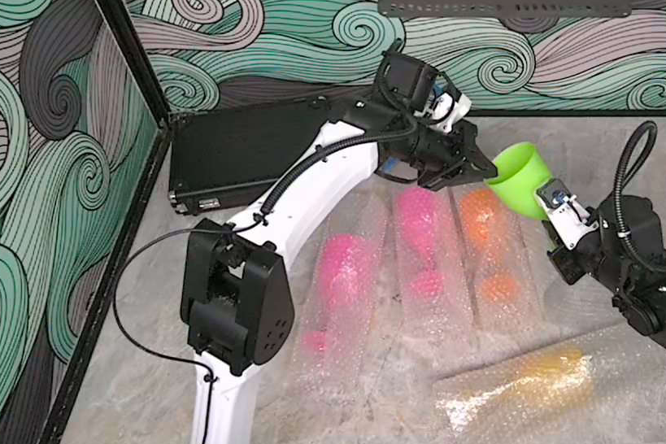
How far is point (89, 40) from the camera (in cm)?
101.4
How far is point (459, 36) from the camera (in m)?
1.13
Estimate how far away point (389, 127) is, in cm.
65.7
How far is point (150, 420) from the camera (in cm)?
84.5
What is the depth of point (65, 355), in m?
0.94
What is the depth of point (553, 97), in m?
1.25
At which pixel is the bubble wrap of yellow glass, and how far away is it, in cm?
(610, 388), 80.3 cm
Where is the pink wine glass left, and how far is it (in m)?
(347, 260), 0.915 m
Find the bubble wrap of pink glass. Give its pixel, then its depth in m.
(339, 342), 0.845 m
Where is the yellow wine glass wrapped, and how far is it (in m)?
(563, 376), 0.794 m
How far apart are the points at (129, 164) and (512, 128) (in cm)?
76.5
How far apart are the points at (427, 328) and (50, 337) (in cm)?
57.9
